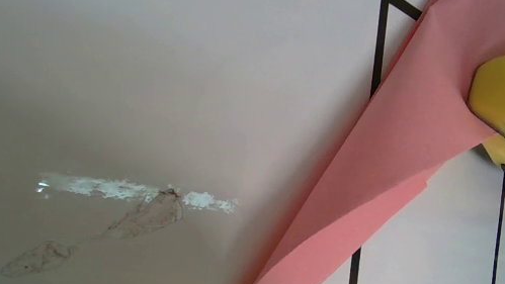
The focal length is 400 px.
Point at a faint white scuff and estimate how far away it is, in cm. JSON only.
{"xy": [83, 186], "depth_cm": 7.1}
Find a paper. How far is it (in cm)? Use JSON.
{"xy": [501, 2], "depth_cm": 12.8}
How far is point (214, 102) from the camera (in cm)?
8.6
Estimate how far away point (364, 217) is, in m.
0.12
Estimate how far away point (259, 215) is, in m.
0.10
